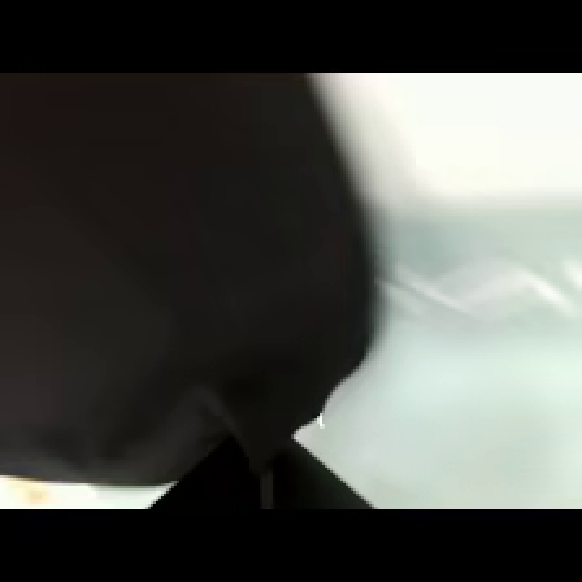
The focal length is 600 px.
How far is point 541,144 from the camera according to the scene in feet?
0.419

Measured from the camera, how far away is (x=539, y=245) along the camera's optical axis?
0.450ft

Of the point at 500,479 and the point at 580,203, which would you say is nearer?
the point at 580,203

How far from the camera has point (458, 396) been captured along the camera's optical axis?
0.571 ft

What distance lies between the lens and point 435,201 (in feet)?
0.476

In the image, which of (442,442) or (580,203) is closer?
(580,203)

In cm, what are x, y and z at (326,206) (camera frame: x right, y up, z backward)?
(2.0, 3.2, -16.5)

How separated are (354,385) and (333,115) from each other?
0.086m

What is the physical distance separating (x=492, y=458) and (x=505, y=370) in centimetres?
3.4

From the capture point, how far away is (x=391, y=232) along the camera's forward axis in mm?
157

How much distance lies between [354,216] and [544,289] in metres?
0.051

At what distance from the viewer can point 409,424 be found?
0.190 meters

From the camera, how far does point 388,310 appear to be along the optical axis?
172 millimetres

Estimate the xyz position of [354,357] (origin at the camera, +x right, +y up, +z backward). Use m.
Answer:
(0.032, -0.011, -0.188)

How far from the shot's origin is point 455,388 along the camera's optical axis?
6.81 inches

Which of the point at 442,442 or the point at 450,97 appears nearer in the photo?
the point at 450,97

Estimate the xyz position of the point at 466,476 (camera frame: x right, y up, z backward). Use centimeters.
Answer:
(6.8, -4.9, -19.0)

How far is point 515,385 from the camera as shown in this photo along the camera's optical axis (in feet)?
0.532

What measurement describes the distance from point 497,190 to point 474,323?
3.8 cm

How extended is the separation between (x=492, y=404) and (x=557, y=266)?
0.048 metres
